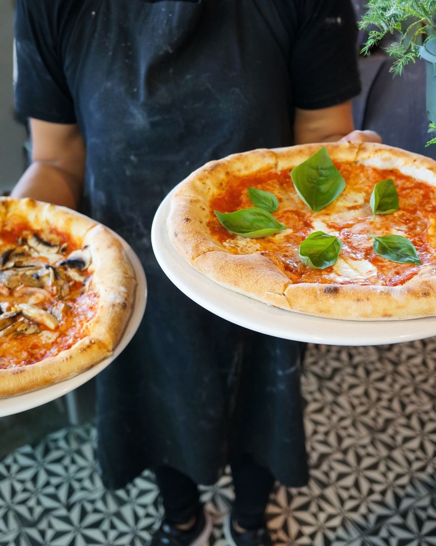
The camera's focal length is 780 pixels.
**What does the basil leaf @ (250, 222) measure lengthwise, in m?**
0.063 meters.

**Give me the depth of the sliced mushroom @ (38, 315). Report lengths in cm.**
73.6 centimeters.

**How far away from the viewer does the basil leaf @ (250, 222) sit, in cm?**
71.9 centimeters.

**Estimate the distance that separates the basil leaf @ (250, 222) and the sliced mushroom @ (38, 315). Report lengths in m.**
0.217 meters.

